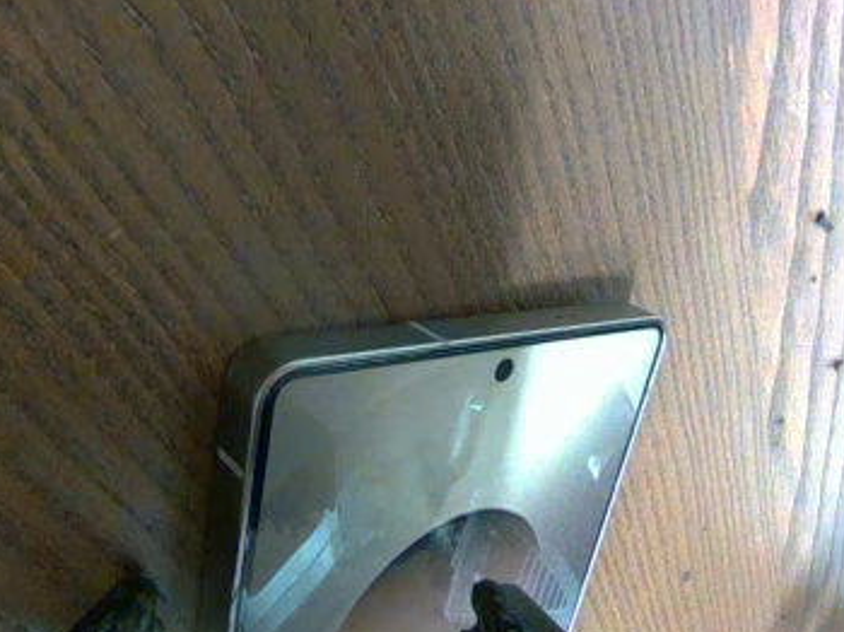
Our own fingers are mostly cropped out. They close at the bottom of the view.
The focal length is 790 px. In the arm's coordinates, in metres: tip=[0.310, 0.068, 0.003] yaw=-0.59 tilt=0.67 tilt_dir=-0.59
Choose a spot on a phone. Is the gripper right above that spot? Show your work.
Phone: at (425, 442)
Where the gripper would land: (292, 587)
Error right in the picture ≈ 0.021 m
Error up in the picture ≈ 0.015 m
Picture right, in the arm's axes = (cos(yaw), sin(yaw)) = (cos(-0.59), sin(-0.59)) = (0.831, -0.556)
Picture up, in the arm's axes = (-sin(yaw), cos(yaw)) = (0.556, 0.831)
Move = error right × picture right + error up × picture up = 0.021 × (0.831, -0.556) + 0.015 × (0.556, 0.831) = (0.026, 0.001) m
Goal = tip + move = (0.310, 0.068) + (0.026, 0.001) = (0.336, 0.069) m
Length of the move = √(0.026² + 0.001²) = 0.026 m
Lined up (within 0.02 m)? 0.026 ≥ 0.02, so no
